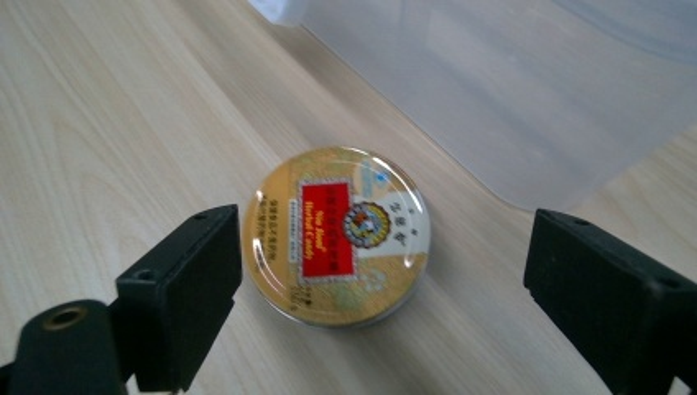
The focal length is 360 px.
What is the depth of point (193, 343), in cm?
7.0
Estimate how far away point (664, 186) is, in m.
0.159
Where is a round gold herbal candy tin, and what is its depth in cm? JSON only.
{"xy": [337, 229], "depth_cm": 13.2}
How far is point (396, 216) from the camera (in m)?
0.133
